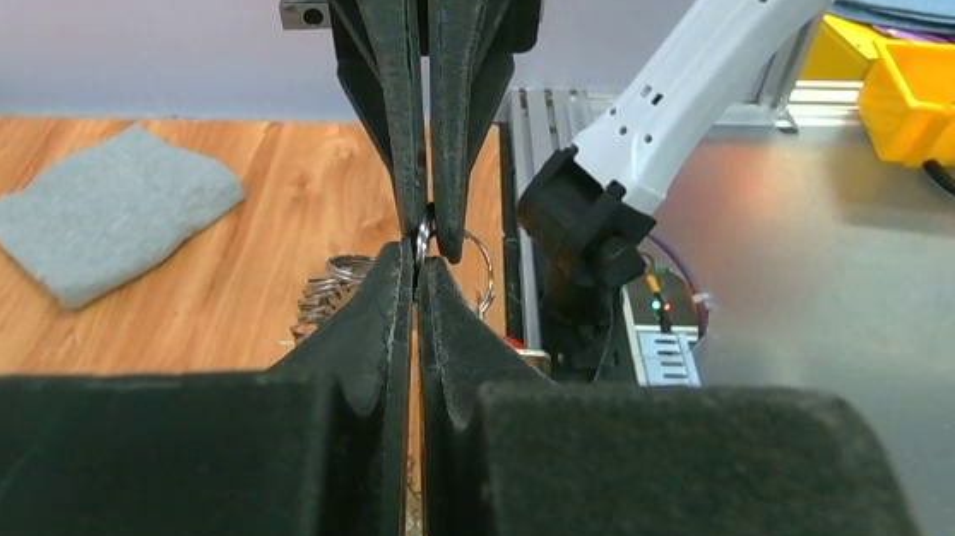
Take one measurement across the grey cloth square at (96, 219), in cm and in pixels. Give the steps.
True size ≈ 19.0 cm
Endpoints: (21, 267), (199, 154)
Size in the image = √((199 - 21)² + (267 - 154)²) = 211 px
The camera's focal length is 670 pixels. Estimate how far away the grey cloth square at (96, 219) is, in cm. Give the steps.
Distance from the camera = focal length × true size / size in the image = 670 × 19.0 / 211 = 60.3 cm
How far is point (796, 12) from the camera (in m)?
0.397
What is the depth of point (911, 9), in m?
1.059
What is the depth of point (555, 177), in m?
0.478
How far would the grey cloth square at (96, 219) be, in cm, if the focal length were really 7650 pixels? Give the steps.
Distance from the camera = focal length × true size / size in the image = 7650 × 19.0 / 211 = 688.9 cm
